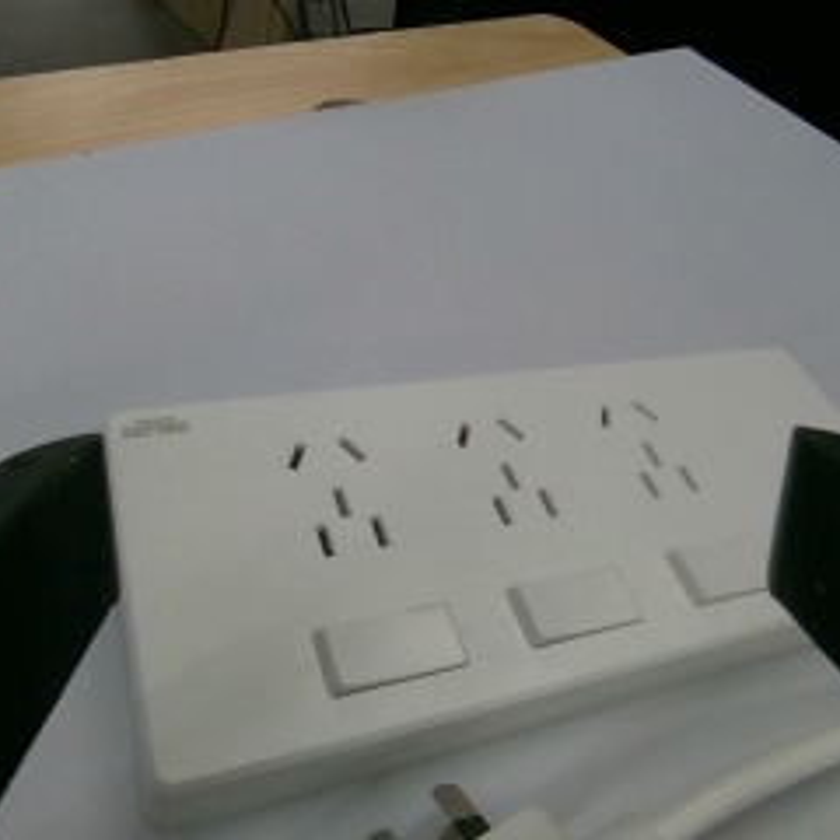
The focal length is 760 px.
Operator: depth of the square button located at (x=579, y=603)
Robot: 16.6 centimetres
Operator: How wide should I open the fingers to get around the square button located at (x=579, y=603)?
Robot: 1.3 centimetres
